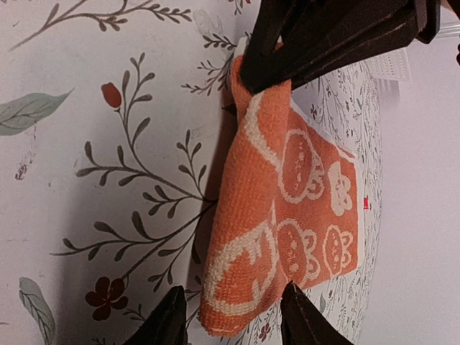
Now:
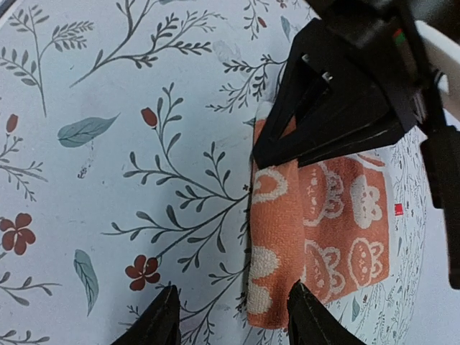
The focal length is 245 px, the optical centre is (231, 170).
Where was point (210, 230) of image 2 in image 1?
[184, 239]
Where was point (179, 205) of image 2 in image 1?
[147, 210]
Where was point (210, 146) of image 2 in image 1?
[184, 136]
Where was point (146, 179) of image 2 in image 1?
[105, 178]
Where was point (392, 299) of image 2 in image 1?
[352, 291]
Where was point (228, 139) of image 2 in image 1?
[205, 127]
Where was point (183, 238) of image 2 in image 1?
[153, 251]
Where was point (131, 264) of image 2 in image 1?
[92, 289]
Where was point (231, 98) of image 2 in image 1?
[210, 78]
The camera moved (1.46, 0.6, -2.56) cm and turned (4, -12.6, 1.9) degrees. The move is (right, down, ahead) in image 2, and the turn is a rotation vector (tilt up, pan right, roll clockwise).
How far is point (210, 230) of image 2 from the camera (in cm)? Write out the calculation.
Same point in image 1: (184, 239)
Lens distortion: small
Corrected for the turn = (184, 239) rotated by (-4, 12.6, -1.9) degrees = (241, 257)
Disparity in x = 241 - 210 = 31 px
Pixels from centre = 241 - 231 = 10 px
Depth = (focal length * move right - pixels from centre * move ahead) / disparity = (245 * 1.46 - 10 * (-2.56)) / 31 = (357.7 - (-25.6)) / 31 = 383.3 / 31 = 12.4 cm
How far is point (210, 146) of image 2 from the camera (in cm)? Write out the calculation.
Same point in image 1: (184, 136)
Lens distortion: small
Corrected for the turn = (184, 136) rotated by (-4, 12.6, -1.9) degrees = (238, 154)
Disparity in x = 238 - 210 = 28 px
Pixels from centre = 238 - 231 = 7 px
Depth = (focal length * move right - pixels from centre * move ahead) / disparity = (245 * 1.46 - 7 * (-2.56)) / 28 = (357.7 - (-17.92)) / 28 = 375.62 / 28 = 13.4 cm
